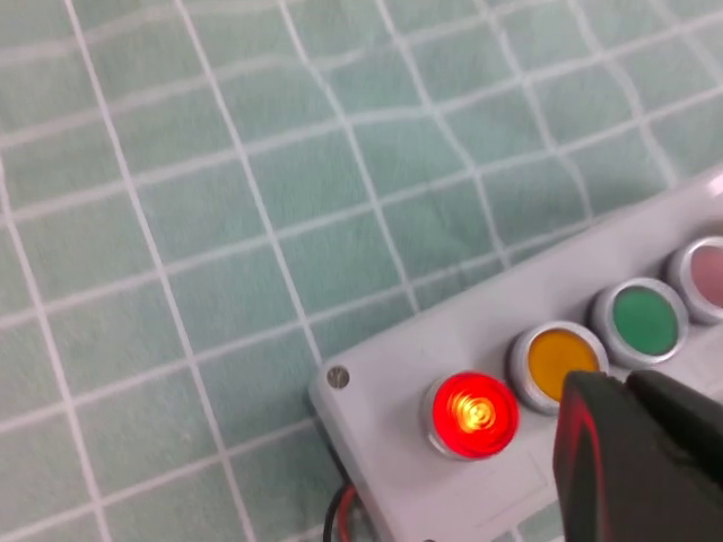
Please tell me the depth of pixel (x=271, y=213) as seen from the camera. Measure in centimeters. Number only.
28.8

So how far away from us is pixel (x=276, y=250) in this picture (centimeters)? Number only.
28.5

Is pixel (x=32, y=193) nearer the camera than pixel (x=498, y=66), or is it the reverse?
pixel (x=32, y=193)

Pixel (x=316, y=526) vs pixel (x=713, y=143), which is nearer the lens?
pixel (x=316, y=526)

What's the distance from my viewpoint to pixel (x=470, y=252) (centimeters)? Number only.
29.7

